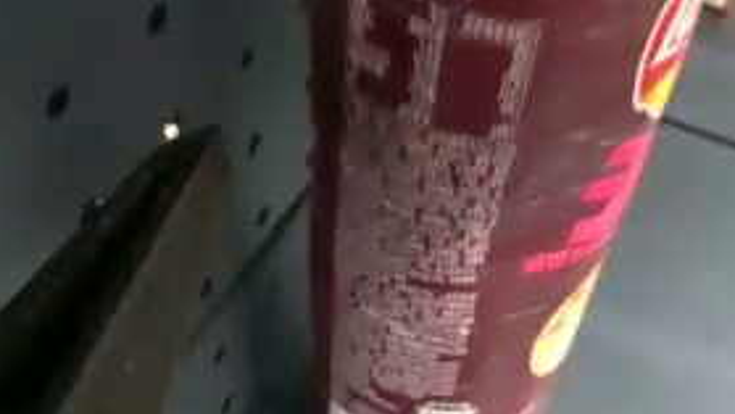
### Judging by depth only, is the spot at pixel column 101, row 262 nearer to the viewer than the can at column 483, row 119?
Yes

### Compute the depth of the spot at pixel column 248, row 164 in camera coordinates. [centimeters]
19.9 centimeters

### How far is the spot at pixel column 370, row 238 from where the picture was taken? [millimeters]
155 millimeters

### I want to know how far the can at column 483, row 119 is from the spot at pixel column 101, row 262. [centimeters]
5.7 centimeters

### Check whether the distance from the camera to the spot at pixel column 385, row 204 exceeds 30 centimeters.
No

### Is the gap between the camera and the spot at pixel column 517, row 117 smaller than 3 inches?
No

